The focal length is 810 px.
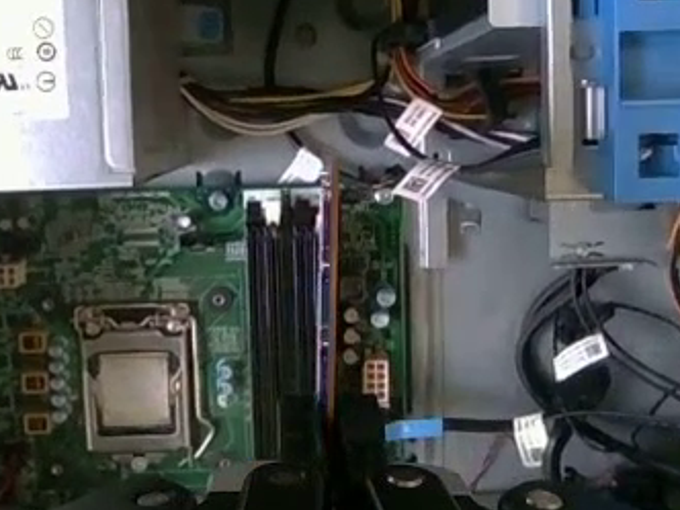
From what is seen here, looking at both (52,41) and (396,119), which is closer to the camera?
(52,41)

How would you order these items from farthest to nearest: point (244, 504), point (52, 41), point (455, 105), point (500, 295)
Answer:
point (500, 295) > point (455, 105) > point (52, 41) > point (244, 504)

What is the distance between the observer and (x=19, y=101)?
198 millimetres

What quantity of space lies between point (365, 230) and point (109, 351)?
0.405 feet

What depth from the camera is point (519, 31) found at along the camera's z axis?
0.218m

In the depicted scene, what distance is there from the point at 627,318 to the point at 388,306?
117 mm

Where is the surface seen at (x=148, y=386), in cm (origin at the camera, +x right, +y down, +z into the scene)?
(-8.4, 5.7, 35.2)

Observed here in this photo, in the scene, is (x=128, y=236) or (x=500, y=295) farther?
(x=500, y=295)

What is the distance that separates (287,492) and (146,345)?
0.248 m

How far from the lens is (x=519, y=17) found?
8.13 inches

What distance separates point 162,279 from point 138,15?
0.155 metres

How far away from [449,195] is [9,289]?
0.648ft

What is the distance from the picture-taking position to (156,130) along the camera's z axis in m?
0.252

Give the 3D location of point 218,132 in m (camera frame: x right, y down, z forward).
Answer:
(-0.054, -0.054, 0.353)

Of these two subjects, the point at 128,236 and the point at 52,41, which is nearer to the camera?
the point at 52,41

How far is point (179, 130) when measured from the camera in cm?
31.5

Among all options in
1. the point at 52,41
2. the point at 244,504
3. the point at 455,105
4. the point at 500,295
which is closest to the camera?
the point at 244,504

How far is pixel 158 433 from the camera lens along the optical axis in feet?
1.169

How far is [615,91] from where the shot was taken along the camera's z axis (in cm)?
20.1

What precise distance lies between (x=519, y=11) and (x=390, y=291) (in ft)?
0.554

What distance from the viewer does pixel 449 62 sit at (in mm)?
300

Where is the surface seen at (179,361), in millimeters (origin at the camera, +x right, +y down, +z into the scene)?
(-71, 46, 353)

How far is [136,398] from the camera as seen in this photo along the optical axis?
352 mm
